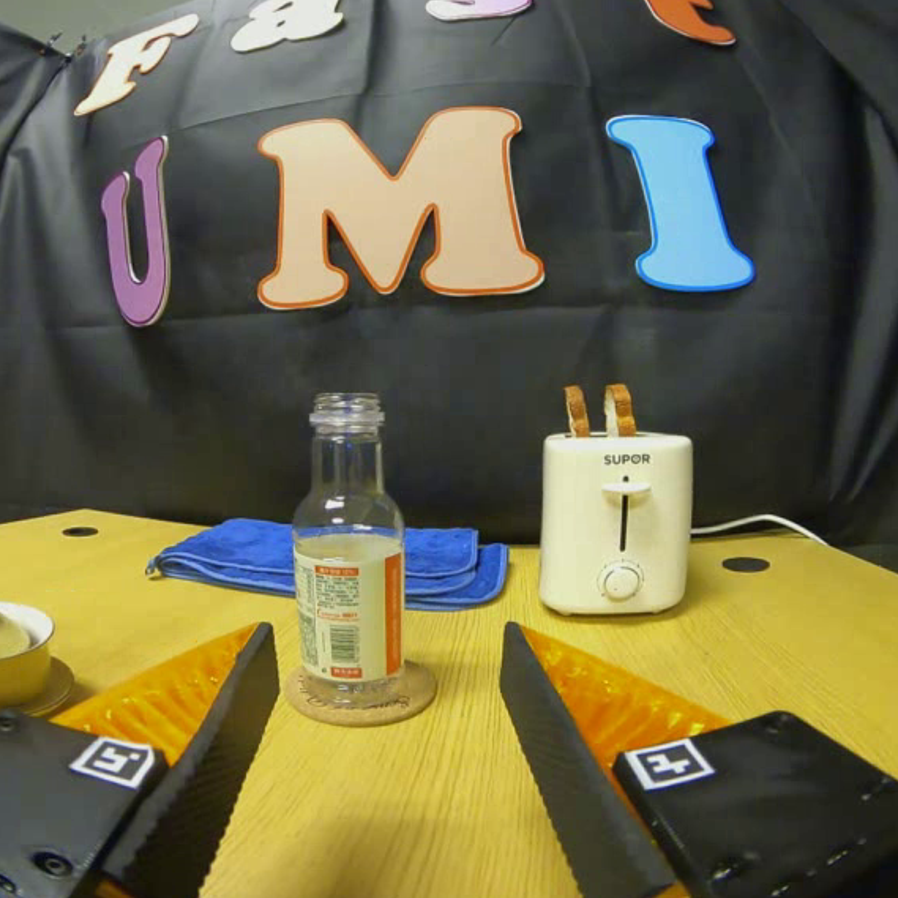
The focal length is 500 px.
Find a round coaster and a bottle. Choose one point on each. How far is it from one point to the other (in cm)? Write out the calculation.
Round coaster: pixel (417, 680), depth ≈ 27.7 cm
Bottle: pixel (346, 518), depth ≈ 24.3 cm
Offset in the image plane ≈ 13.7 cm
Depth offset = 27.7 - 24.3 = 3.4 cm
Distance = sqrt(offset in the image plane^2 + depth offset^2) = sqrt(13.7^2 + 3.4^2) = 14.1 cm
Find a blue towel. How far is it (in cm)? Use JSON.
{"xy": [234, 554], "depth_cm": 50.0}
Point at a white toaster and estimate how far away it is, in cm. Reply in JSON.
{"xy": [613, 478], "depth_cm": 34.6}
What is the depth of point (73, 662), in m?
0.26
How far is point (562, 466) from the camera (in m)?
0.37
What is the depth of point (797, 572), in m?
0.37
